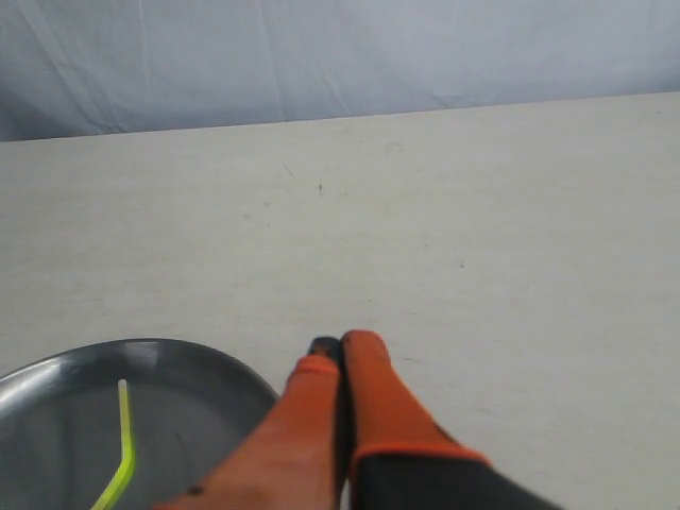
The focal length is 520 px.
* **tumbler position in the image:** Not in view
